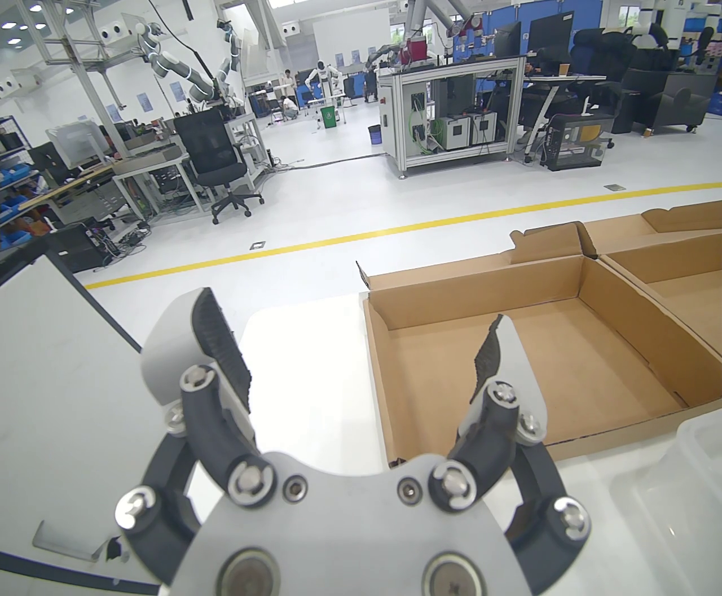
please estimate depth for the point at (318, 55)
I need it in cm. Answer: 513.9 cm
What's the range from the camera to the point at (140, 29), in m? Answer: 2.489 m
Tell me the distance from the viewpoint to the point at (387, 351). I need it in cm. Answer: 33.5 cm
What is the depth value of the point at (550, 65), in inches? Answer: 88.9 in
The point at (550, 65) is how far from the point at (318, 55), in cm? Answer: 469.4 cm
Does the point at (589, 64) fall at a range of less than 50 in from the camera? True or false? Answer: false
